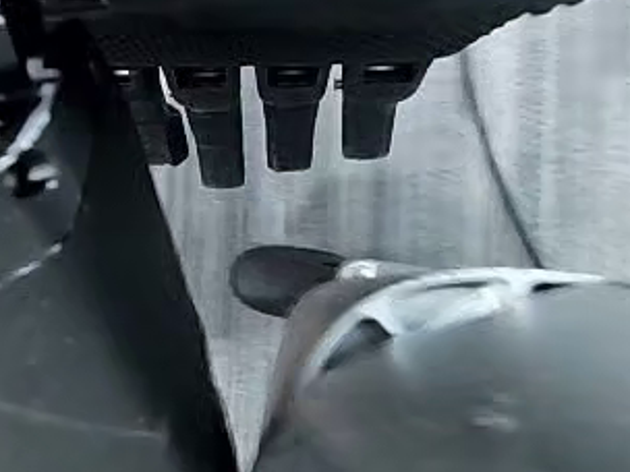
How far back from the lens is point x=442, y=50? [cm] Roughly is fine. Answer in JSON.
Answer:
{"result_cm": 8}
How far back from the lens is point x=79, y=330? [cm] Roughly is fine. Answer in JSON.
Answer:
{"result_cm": 6}
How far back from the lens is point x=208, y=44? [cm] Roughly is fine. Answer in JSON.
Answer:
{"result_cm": 7}
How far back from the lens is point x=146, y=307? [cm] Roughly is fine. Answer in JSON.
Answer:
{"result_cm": 6}
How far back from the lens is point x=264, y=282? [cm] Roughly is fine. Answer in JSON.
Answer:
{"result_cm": 52}
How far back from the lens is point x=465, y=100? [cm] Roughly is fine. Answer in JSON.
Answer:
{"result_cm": 55}
